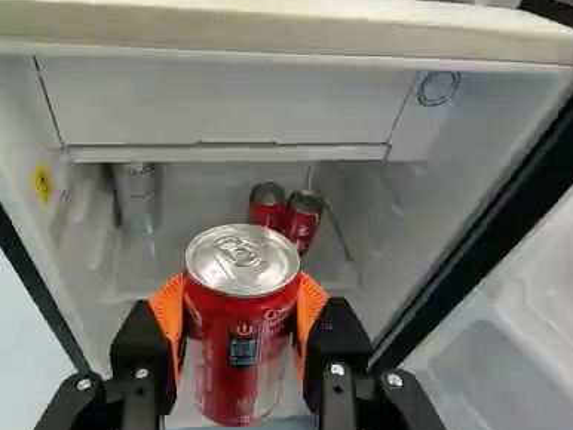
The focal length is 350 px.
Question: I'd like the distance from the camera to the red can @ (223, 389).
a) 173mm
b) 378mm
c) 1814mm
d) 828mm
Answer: a

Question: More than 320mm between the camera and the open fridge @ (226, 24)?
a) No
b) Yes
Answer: a

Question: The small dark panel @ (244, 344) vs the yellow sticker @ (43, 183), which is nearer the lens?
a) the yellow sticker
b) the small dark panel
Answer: b

